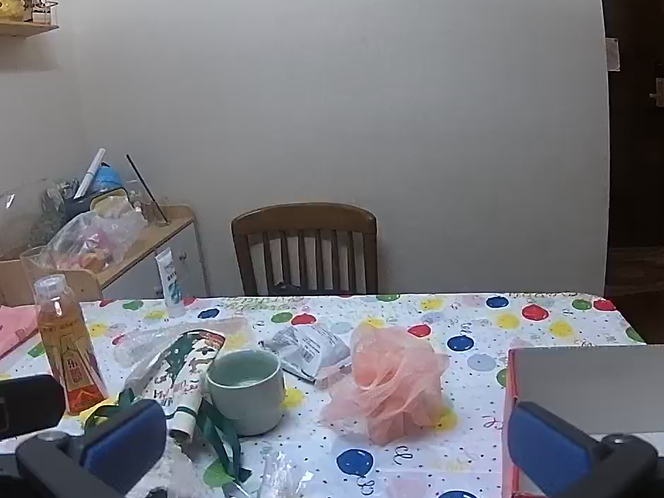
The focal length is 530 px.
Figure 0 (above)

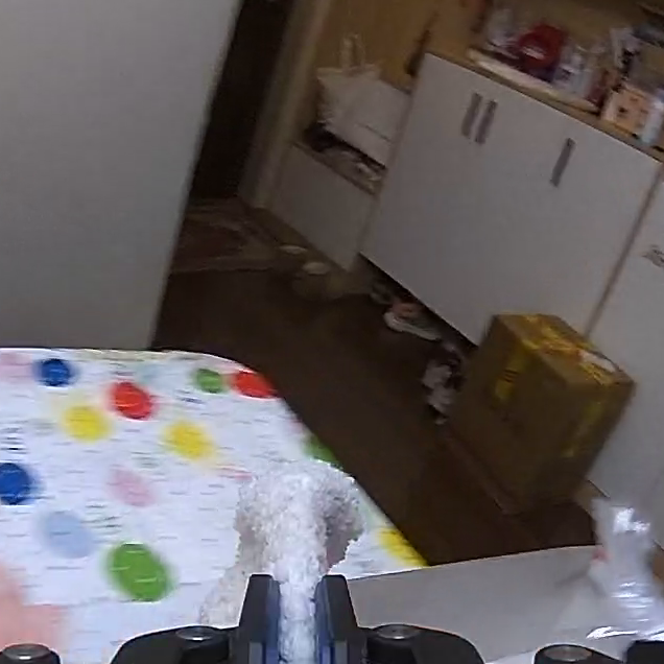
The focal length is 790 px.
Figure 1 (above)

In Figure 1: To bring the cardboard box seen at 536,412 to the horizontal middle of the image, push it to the left.
